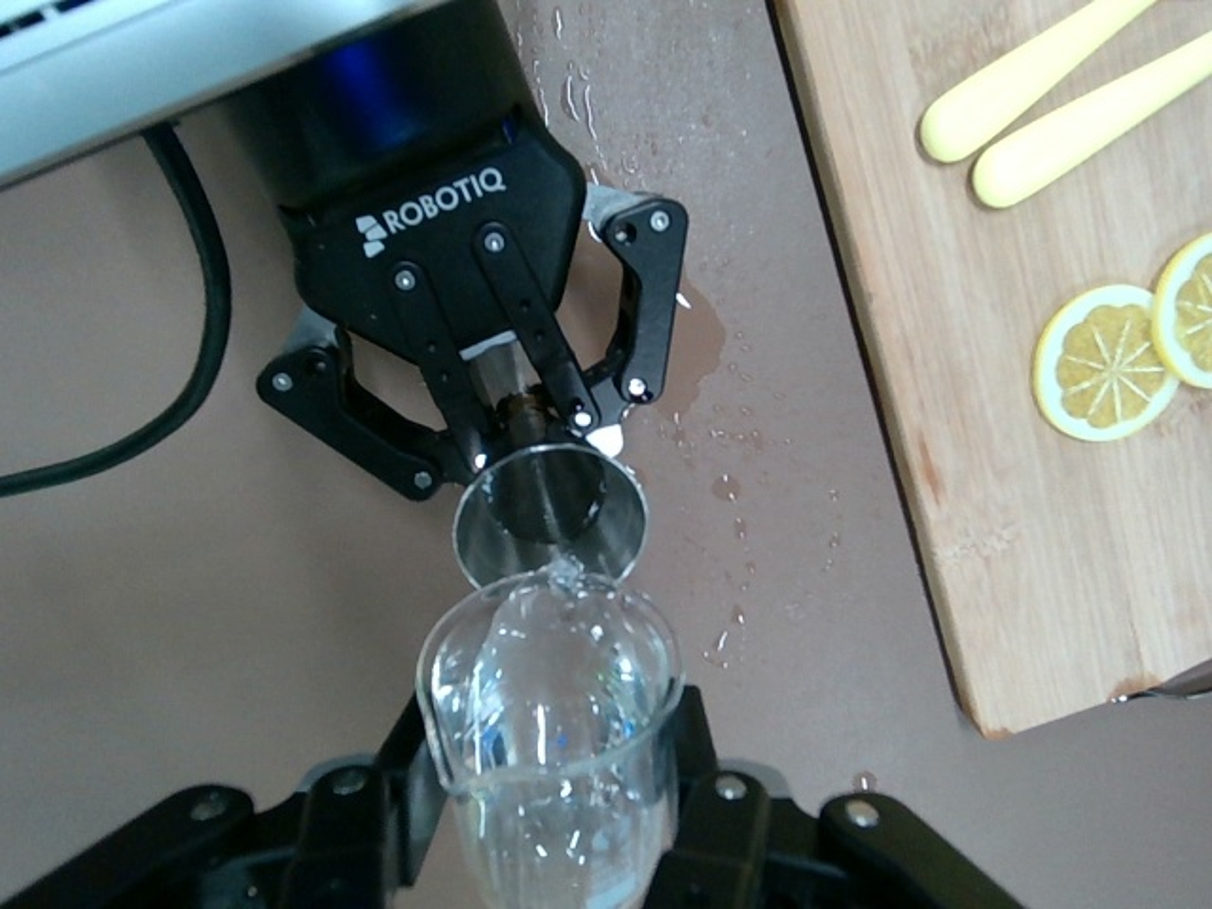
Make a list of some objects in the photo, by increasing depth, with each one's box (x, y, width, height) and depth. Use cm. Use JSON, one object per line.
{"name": "yellow handled utensil", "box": [918, 0, 237, 163], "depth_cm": 24.7}
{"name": "yellow handled utensil", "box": [971, 32, 241, 176], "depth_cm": 25.2}
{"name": "lemon slice", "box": [1032, 284, 148, 157], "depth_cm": 27.5}
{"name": "wooden cutting board", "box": [775, 0, 437, 737], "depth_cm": 29.9}

